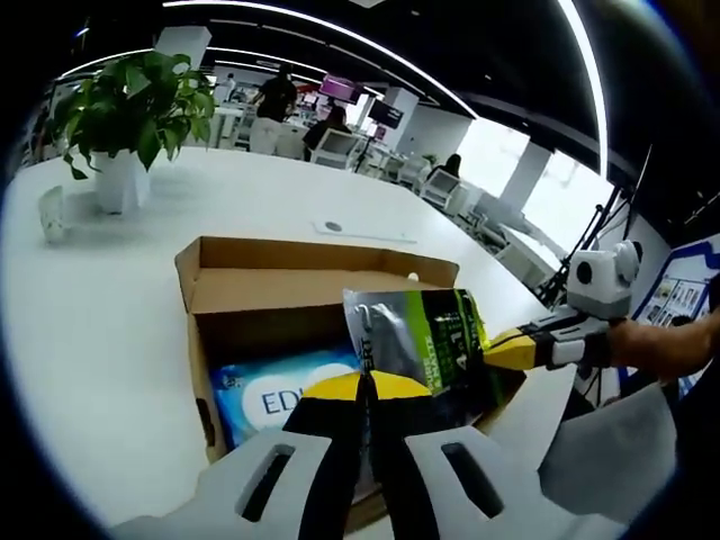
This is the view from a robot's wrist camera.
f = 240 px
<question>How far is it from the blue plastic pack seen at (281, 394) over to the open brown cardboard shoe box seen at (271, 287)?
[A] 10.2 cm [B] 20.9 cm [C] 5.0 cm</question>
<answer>[A] 10.2 cm</answer>
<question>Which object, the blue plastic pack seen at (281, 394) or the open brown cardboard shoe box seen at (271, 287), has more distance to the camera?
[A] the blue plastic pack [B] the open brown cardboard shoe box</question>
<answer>[B] the open brown cardboard shoe box</answer>
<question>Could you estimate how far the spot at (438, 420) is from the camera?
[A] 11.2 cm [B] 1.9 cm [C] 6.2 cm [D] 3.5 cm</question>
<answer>[C] 6.2 cm</answer>
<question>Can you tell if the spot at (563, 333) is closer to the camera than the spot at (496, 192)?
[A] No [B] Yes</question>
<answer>[B] Yes</answer>
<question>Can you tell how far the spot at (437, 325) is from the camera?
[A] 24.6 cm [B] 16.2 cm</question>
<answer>[B] 16.2 cm</answer>
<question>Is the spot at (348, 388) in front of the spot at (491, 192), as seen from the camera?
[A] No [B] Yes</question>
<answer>[B] Yes</answer>
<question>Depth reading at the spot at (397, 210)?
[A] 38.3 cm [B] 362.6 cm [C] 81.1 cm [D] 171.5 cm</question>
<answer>[C] 81.1 cm</answer>
